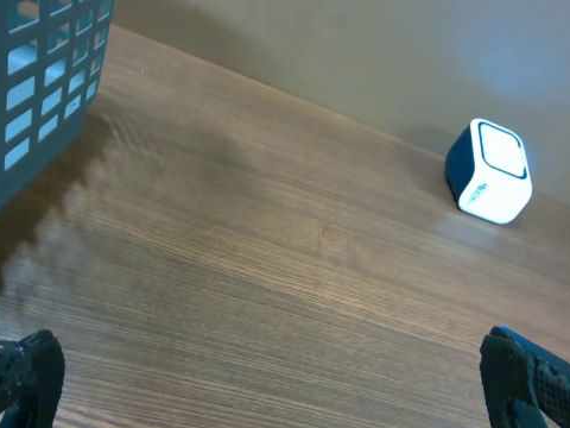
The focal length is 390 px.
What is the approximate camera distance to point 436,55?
554 millimetres

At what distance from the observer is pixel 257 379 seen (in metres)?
0.250

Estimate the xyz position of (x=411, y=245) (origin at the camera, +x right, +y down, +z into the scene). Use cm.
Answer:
(13.8, 3.5, 42.3)

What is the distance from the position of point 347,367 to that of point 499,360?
0.214m

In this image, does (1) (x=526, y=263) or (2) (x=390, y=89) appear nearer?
(1) (x=526, y=263)

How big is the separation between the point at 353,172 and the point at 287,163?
9.2 cm

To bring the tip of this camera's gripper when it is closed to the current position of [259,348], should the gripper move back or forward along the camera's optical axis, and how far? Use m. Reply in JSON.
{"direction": "forward", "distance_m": 0.171}

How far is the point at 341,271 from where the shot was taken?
35.3cm

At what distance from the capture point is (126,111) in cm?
42.0

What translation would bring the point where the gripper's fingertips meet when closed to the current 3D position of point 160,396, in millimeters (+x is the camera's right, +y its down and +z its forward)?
(-70, 72, 126)

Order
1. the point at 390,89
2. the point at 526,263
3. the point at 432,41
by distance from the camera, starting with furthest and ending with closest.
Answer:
1. the point at 390,89
2. the point at 432,41
3. the point at 526,263

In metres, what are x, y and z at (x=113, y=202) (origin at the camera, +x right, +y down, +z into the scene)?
(-0.142, -0.009, 0.316)

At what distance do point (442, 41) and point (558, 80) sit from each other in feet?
0.599

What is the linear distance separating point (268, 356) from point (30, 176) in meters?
0.229

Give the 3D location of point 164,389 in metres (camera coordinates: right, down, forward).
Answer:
(-0.071, 0.103, 0.225)

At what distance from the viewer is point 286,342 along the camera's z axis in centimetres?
27.8

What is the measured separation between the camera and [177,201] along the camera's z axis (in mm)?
345

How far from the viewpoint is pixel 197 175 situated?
1.254 ft

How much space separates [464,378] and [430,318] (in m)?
0.056

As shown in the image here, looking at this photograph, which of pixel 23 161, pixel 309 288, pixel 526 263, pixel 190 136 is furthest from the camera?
pixel 526 263

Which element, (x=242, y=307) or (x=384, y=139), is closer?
(x=242, y=307)

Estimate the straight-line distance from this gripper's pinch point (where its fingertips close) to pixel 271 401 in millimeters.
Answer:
170

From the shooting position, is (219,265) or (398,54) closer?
(219,265)

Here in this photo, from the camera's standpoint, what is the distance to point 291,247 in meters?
0.353

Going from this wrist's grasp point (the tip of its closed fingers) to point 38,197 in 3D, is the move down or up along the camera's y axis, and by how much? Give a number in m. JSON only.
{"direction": "up", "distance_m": 0.046}

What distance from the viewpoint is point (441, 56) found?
554 millimetres

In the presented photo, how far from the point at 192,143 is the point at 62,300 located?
0.735 feet
